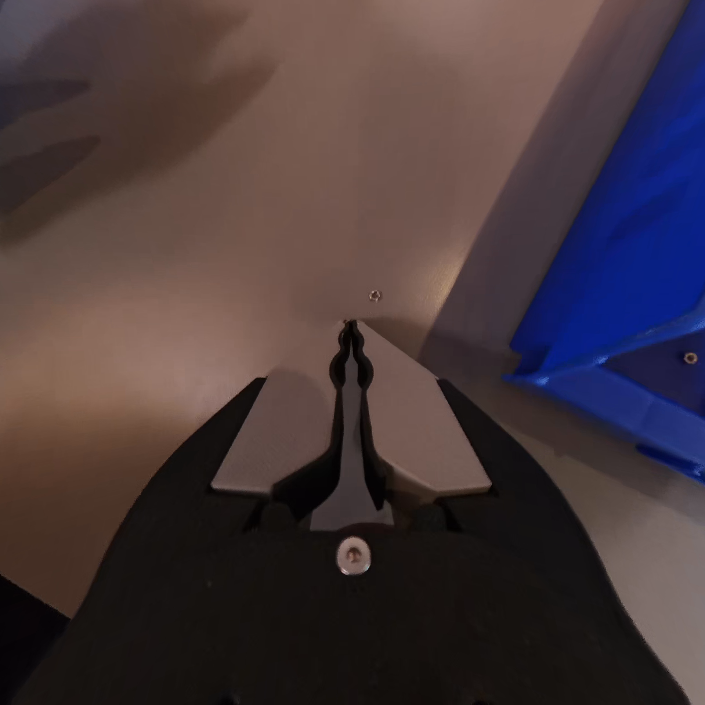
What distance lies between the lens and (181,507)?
60 mm

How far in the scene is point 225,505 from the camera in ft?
0.20

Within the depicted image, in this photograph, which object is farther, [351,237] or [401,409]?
[351,237]

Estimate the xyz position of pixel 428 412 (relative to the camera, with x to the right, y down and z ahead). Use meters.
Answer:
(0.021, 0.017, 0.083)

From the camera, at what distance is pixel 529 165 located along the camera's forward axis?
15.1 centimetres

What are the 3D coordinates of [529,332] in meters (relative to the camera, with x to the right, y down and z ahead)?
(0.079, -0.009, 0.133)

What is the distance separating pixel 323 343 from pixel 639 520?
0.583 ft

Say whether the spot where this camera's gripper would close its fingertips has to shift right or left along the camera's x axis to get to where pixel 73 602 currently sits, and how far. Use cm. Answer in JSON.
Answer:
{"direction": "left", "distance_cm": 15.1}

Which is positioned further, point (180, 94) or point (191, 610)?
point (180, 94)

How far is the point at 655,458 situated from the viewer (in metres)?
0.11

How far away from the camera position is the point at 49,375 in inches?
6.44

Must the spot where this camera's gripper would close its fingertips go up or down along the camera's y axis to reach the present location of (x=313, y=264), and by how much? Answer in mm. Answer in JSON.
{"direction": "up", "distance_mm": 32}

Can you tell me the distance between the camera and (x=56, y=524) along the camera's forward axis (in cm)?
16.2

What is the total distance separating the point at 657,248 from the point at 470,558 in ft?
0.28

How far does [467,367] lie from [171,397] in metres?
0.16

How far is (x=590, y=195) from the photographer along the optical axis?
0.478ft

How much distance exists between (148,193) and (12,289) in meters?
0.09

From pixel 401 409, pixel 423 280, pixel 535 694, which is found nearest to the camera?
pixel 535 694

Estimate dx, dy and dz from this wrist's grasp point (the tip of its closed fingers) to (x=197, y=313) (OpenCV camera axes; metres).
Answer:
(-0.084, -0.007, 0.007)

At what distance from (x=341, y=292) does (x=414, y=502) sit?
11.2 centimetres

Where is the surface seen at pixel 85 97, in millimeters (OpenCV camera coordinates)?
(-149, -142, 165)

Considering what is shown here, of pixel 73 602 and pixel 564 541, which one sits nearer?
pixel 564 541

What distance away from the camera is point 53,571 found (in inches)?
6.35

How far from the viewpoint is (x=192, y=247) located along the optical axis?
6.33 inches

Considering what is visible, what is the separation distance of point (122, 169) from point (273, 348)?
0.428 feet

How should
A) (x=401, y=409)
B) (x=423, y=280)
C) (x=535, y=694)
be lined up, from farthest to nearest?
(x=423, y=280)
(x=401, y=409)
(x=535, y=694)

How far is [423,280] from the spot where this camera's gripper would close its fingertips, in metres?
0.04
